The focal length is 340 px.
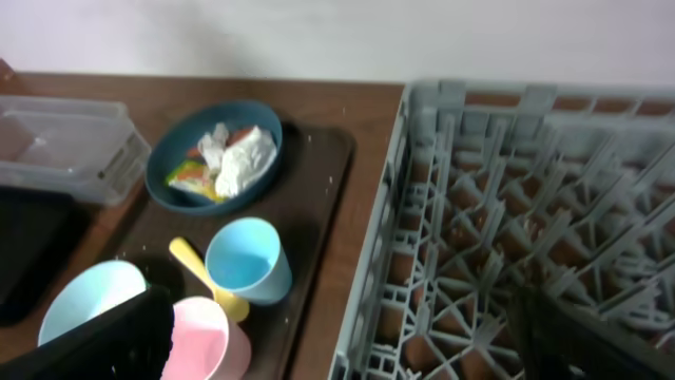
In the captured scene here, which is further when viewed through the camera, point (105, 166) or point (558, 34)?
point (105, 166)

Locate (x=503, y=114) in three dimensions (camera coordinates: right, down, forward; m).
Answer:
(0.202, -0.088, 0.406)

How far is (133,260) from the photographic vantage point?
0.45 metres

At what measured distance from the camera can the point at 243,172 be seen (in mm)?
437

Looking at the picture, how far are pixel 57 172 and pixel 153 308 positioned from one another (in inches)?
19.09

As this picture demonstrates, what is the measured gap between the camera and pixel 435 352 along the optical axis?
318 mm

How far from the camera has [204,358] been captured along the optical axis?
35.1 cm

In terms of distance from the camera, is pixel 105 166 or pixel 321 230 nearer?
pixel 321 230

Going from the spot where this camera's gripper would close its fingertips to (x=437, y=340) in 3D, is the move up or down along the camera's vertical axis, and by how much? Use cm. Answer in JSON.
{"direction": "down", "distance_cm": 11.1}

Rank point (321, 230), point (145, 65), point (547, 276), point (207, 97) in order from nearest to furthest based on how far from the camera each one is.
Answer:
point (547, 276)
point (321, 230)
point (207, 97)
point (145, 65)

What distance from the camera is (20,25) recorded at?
0.69 m

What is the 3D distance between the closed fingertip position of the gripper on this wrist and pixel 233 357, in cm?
26.0

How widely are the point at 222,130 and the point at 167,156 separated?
98 mm

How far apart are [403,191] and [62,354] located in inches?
14.97

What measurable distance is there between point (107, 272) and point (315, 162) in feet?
0.96

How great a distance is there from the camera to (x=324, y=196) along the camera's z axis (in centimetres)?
45.5

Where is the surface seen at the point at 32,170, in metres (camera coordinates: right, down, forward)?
(-0.413, -0.025, 0.463)

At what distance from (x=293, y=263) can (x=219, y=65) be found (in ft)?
1.40

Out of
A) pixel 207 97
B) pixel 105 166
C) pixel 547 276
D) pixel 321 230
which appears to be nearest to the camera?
pixel 547 276

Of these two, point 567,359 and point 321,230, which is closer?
point 567,359

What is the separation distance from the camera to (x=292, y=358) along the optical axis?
34.9 cm

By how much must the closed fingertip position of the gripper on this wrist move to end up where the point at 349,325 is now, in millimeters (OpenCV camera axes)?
(12, 71, 169)

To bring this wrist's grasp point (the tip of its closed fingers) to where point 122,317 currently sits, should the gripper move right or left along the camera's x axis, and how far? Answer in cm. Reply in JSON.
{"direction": "left", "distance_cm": 4.7}

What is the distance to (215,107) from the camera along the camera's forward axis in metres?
0.53

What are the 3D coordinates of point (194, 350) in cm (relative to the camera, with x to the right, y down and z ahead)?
(-14.1, 16.3, 34.2)

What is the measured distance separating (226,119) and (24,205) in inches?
14.02

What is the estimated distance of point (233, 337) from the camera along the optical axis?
307 millimetres
